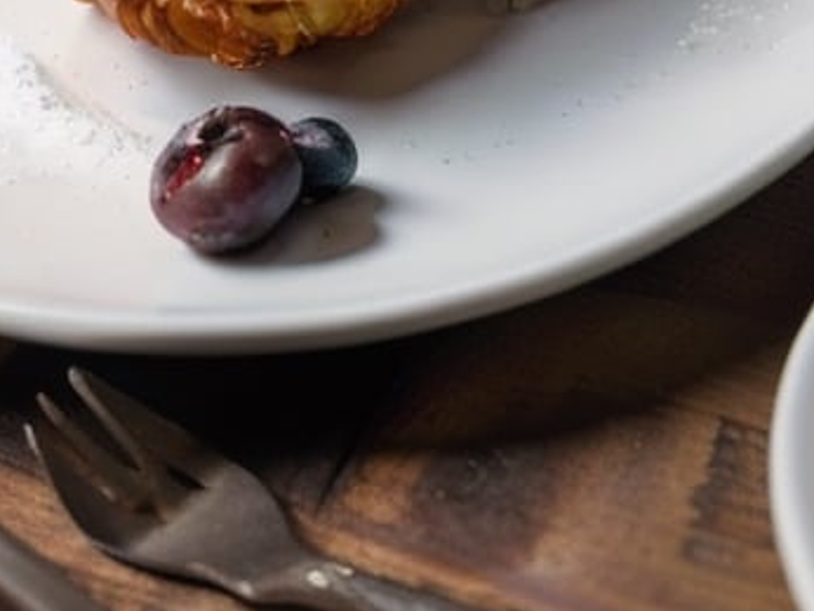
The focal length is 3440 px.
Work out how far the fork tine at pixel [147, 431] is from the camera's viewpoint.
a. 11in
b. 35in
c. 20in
c.

